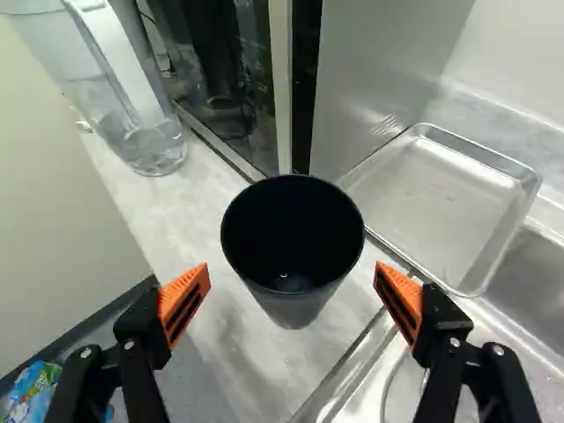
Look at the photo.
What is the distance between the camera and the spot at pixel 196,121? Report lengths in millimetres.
399 mm
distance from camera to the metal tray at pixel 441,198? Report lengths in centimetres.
35.7 cm
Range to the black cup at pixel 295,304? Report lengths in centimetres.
12.0 cm
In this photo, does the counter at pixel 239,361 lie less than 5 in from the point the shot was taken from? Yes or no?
no
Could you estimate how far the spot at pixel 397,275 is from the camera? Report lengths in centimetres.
15.2 cm
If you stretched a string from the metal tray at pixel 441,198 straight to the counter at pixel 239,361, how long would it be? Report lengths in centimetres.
38.8 cm
